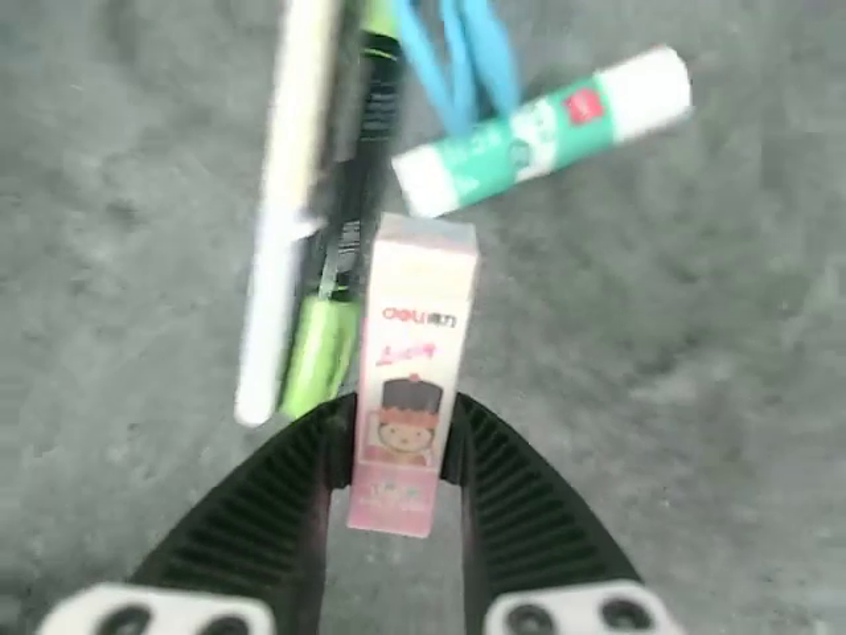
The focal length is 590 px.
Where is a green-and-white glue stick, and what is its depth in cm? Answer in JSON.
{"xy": [542, 126], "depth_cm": 15.8}
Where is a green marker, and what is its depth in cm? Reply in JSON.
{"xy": [337, 293], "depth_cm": 17.7}
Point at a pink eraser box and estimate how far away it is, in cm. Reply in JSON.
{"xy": [403, 384], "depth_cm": 11.8}
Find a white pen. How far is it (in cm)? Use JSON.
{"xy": [284, 225], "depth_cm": 16.8}
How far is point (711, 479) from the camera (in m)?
0.208
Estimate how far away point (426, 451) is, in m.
0.124
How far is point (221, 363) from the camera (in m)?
0.186
